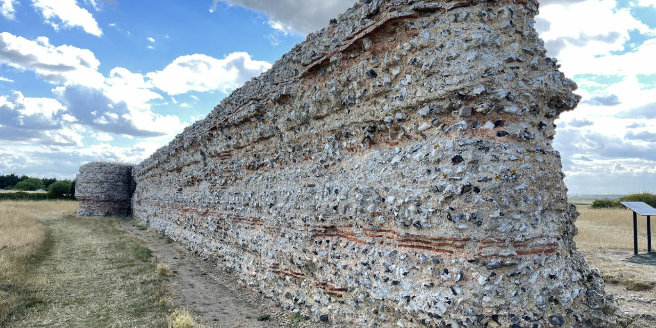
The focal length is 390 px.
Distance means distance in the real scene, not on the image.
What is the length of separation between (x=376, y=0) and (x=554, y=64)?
1.99 m

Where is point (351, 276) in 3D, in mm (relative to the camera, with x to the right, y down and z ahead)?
(273, 1302, 4504)

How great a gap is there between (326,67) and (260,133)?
2.35 meters

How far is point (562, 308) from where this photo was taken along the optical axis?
130 inches

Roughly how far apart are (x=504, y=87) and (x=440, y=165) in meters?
0.91

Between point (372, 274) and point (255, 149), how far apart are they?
14.0ft

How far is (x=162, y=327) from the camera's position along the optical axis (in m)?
4.98

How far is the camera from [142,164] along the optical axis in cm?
2019

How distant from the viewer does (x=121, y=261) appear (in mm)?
9422

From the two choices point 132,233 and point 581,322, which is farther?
point 132,233

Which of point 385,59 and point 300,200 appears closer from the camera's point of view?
point 385,59

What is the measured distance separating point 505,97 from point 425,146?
83cm

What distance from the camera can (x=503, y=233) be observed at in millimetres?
3275

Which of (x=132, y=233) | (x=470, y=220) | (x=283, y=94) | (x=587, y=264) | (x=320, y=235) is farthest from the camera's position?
(x=132, y=233)

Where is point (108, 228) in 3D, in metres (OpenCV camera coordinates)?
(-9.56, 2.80, 16.95)

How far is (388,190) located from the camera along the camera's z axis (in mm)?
4105

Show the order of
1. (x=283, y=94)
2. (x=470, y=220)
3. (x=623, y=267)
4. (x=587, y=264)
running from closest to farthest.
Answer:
(x=470, y=220) → (x=587, y=264) → (x=283, y=94) → (x=623, y=267)

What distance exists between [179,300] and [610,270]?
852 centimetres

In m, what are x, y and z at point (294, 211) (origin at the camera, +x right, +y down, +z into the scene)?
(-0.50, 0.71, 5.80)

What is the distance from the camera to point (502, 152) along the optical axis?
3430mm

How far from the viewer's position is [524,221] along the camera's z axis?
3.34 meters

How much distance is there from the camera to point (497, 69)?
3561 mm

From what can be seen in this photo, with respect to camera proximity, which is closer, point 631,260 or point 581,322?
point 581,322
